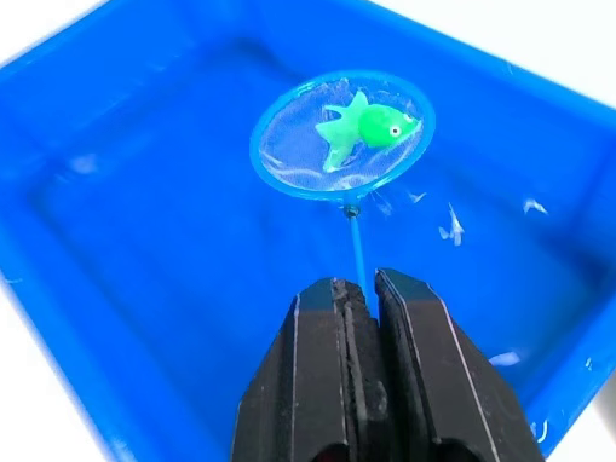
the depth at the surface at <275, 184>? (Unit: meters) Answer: 0.17 m
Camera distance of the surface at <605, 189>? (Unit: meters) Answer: 0.17 m
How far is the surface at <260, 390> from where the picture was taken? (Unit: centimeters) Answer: 6 cm
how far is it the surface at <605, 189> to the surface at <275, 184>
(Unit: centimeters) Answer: 12 cm
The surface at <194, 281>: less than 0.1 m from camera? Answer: No
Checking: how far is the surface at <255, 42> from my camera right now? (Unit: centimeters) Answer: 30 cm
